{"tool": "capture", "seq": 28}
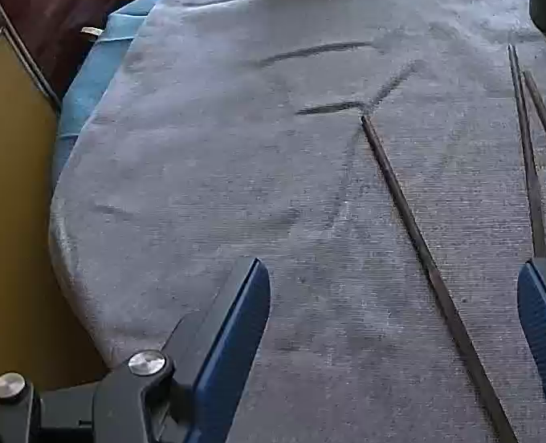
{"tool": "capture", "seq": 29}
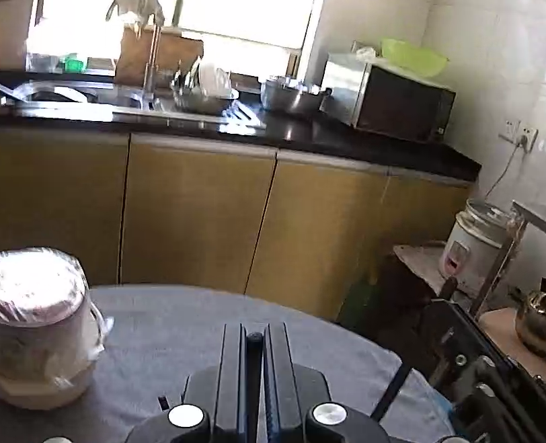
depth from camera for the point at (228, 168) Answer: about 1164 mm
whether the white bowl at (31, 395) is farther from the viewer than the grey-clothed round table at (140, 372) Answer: no
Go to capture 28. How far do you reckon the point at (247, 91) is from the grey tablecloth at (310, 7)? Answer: about 117 mm
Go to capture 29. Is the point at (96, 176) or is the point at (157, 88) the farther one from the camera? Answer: the point at (157, 88)
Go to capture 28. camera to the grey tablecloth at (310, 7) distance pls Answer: about 417 mm
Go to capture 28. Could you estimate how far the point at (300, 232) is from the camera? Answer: about 286 mm
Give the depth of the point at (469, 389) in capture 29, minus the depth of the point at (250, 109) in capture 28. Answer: -230 mm
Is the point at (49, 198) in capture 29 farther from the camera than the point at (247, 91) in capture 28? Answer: yes
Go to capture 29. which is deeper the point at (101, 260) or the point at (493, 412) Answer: the point at (101, 260)
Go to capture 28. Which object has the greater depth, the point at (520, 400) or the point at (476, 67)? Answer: the point at (476, 67)
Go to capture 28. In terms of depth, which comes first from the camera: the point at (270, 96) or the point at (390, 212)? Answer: the point at (390, 212)
